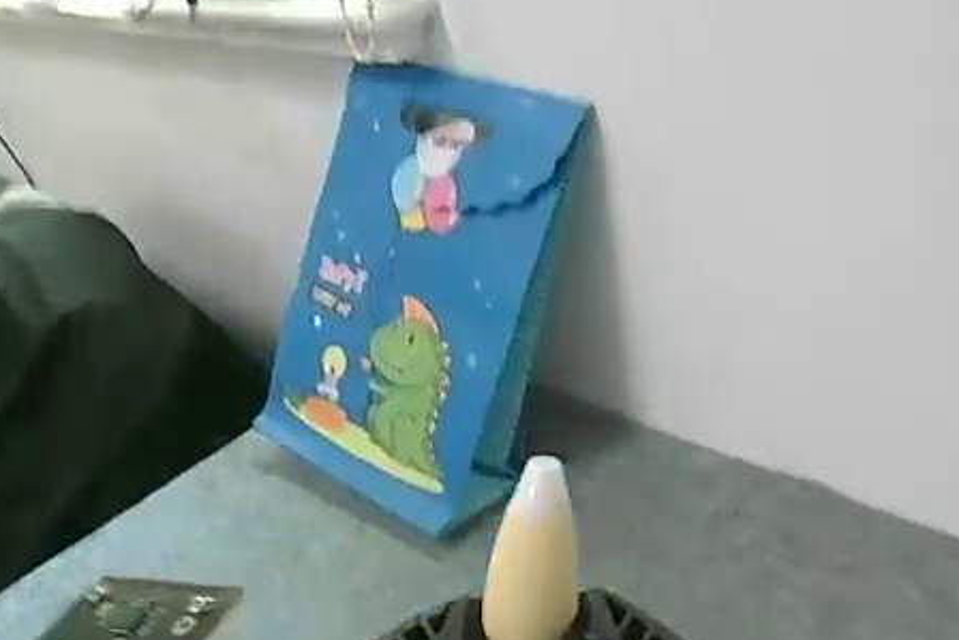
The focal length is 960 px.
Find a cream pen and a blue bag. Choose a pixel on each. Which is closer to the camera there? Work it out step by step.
Cream pen: pixel (531, 578), depth ≈ 12.1 cm
Blue bag: pixel (412, 322), depth ≈ 64.7 cm
Compare the depths: 12.1 < 64.7
Closer to the camera: cream pen
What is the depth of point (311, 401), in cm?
69.2
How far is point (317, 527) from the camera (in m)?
0.60
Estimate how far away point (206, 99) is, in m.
0.84
